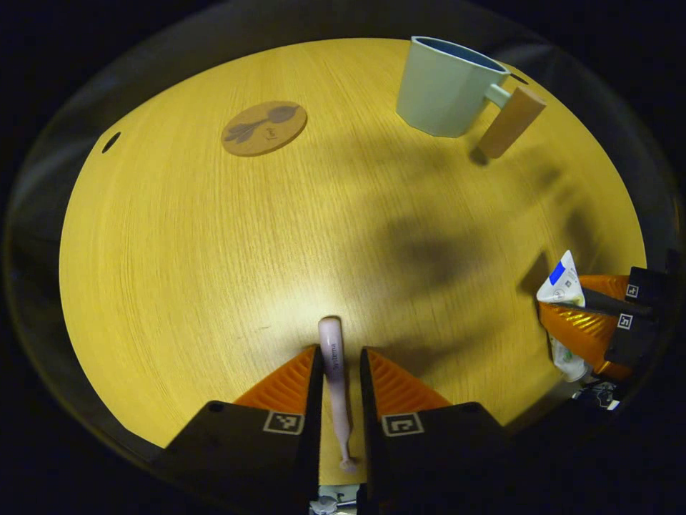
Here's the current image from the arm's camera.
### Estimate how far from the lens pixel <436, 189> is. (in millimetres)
158

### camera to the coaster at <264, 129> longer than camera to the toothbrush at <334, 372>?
Yes.

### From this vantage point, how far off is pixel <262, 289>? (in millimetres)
145

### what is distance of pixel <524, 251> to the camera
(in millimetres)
149

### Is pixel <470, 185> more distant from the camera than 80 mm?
Yes.

